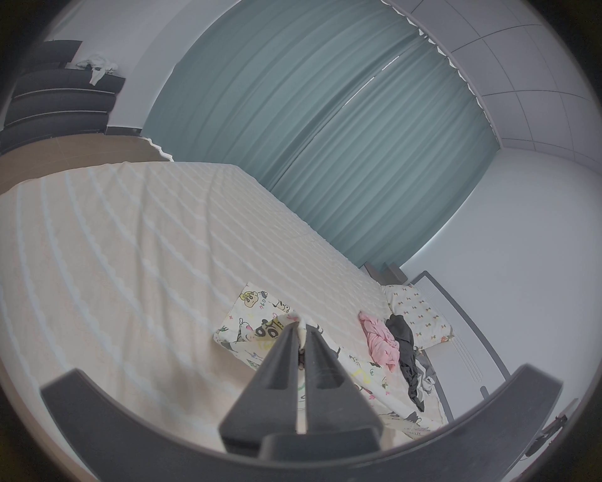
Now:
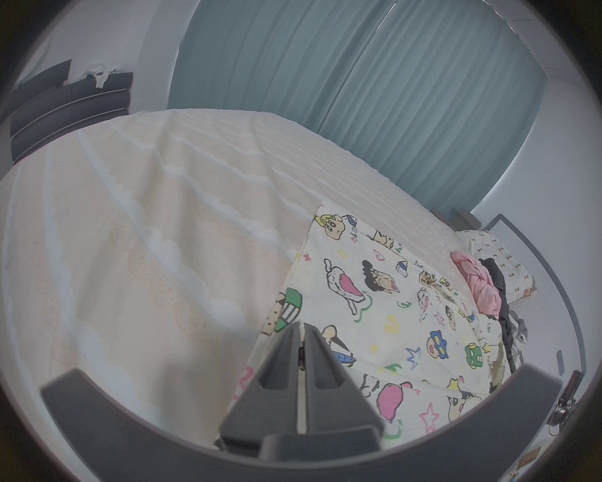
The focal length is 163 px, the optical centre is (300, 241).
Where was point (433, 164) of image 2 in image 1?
[368, 227]
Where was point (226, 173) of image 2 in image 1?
[182, 269]
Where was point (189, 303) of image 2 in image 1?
[169, 352]
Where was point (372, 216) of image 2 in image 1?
[281, 293]
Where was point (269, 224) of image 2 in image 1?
[204, 311]
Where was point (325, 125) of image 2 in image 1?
[280, 182]
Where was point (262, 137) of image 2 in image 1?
[213, 215]
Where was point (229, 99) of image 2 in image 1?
[202, 135]
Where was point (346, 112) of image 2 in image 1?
[300, 174]
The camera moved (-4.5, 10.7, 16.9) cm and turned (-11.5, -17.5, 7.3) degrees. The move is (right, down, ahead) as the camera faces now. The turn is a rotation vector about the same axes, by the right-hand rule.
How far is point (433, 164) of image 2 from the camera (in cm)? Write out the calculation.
Same point in image 1: (368, 227)
Lens distortion: too large to triangulate
Depth ≈ 104.0 cm
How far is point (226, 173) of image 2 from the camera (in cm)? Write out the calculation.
Same point in image 1: (182, 269)
Lens distortion: too large to triangulate
Depth ≈ 19.4 cm
